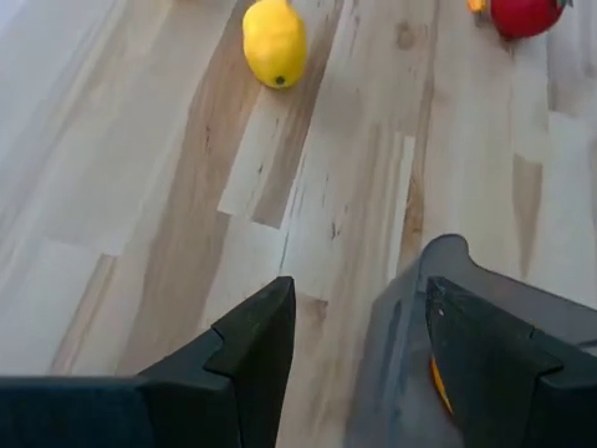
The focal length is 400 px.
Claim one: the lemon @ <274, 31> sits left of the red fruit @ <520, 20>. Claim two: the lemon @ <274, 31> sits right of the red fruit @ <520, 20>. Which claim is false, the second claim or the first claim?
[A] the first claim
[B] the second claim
[B] the second claim
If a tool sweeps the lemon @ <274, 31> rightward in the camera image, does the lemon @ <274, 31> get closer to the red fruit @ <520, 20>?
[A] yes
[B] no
[A] yes
